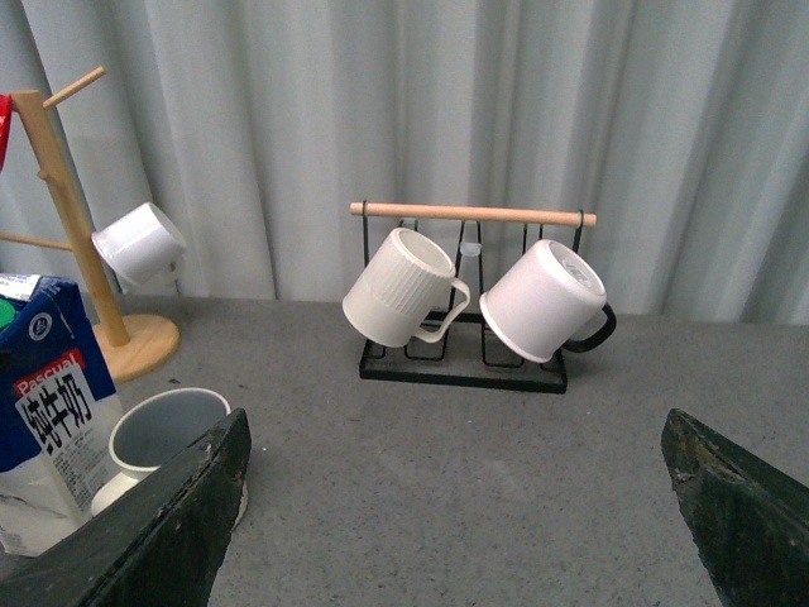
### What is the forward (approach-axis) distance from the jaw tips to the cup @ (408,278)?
13.6 in.

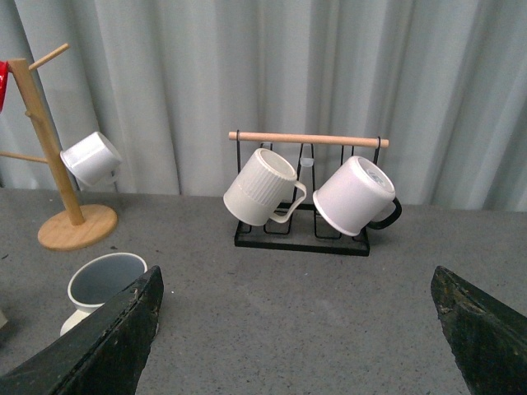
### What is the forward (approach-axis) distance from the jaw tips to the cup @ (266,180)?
13.6 in.

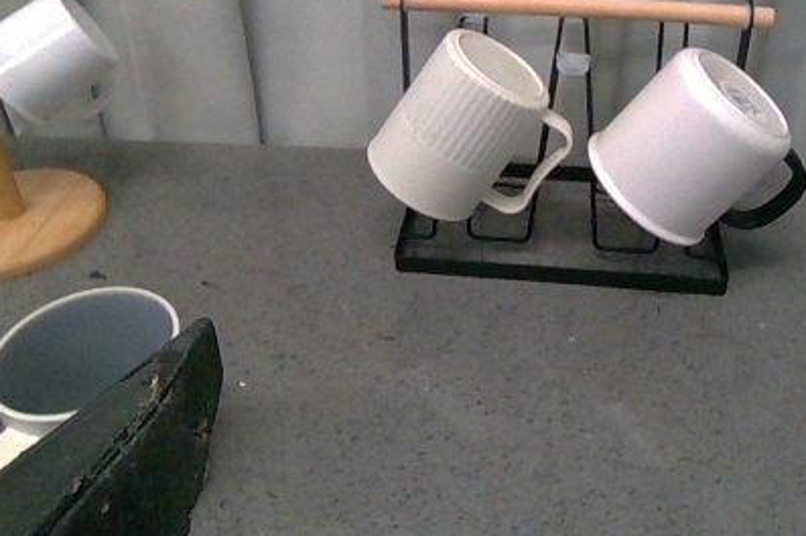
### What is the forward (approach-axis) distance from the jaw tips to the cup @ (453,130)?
13.6 in.

